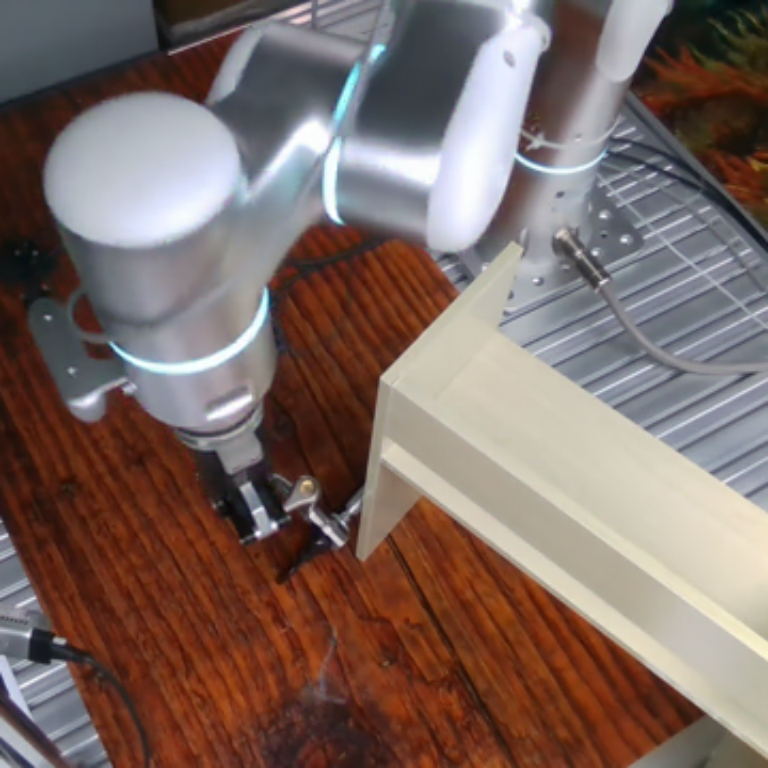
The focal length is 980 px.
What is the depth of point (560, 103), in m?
1.03
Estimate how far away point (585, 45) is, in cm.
95.8
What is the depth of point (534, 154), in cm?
109.7
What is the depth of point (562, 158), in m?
1.09
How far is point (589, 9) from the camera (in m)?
0.92
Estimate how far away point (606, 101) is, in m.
1.02
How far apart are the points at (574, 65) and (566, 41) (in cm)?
2.6
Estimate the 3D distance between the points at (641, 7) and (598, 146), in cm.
20.8
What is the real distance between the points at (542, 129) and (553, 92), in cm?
5.0
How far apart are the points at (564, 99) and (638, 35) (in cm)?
10.2
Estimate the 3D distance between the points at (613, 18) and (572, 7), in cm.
4.1
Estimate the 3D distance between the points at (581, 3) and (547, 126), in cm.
16.0
